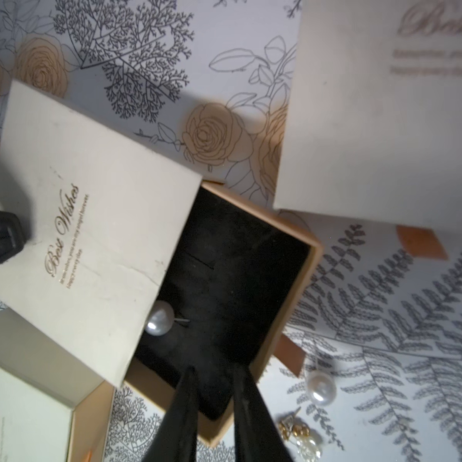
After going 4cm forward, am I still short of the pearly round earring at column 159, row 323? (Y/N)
N.
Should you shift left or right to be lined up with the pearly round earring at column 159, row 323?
Should be left.
